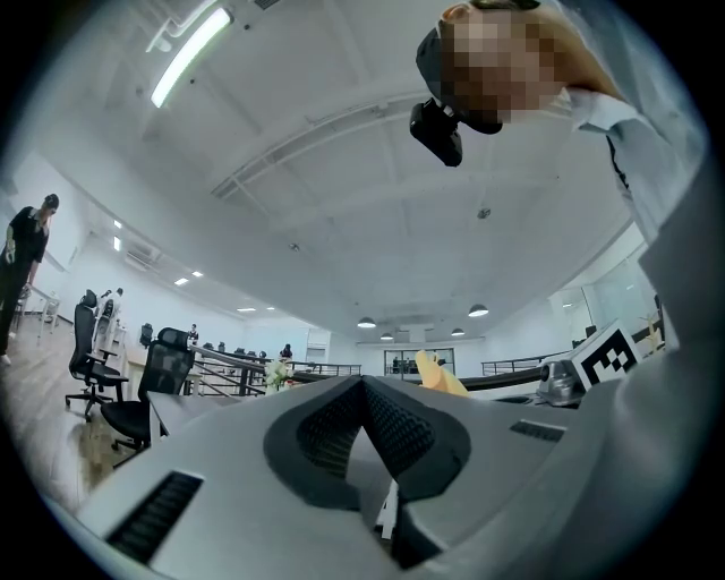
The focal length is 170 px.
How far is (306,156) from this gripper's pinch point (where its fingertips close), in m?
2.779

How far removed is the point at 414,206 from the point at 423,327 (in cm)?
508.4

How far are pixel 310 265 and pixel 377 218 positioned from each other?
241.4cm

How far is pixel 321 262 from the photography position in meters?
4.489

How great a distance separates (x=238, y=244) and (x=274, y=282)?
1.162 metres

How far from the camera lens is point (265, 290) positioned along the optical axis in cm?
341.4

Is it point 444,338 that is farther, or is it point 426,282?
point 444,338

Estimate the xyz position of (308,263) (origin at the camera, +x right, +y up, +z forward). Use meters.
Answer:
(-1.500, 0.760, 4.537)

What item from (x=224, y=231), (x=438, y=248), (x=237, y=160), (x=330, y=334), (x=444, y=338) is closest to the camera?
(x=237, y=160)

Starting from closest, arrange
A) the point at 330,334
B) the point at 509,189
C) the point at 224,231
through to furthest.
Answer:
the point at 509,189 < the point at 224,231 < the point at 330,334

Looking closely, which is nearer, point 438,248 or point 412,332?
point 438,248

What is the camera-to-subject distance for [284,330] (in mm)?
6137

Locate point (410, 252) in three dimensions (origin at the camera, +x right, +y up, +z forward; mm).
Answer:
(1126, 928, 3923)

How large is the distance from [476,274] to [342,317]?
4730 mm

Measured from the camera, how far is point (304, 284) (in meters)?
4.467

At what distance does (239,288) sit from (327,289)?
2820 mm

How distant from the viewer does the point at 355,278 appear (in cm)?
513.9

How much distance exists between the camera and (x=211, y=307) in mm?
5204

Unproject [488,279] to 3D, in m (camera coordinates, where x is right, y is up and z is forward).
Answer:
(3.826, 0.359, 4.522)

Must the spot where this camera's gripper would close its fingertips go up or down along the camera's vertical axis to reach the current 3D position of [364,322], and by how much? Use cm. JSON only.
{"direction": "down", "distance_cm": 82.7}

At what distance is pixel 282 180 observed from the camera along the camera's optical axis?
2274mm

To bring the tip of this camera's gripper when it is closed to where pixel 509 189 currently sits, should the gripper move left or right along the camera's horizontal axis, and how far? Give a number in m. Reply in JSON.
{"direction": "right", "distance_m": 2.392}

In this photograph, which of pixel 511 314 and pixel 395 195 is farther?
pixel 511 314

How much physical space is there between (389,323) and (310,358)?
340.3 centimetres

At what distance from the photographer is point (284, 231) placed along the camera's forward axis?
11.195 feet

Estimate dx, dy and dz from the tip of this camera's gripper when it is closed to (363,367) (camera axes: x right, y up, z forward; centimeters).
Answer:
(-1.6, -300.9, 635.3)

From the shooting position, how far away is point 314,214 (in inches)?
117.61
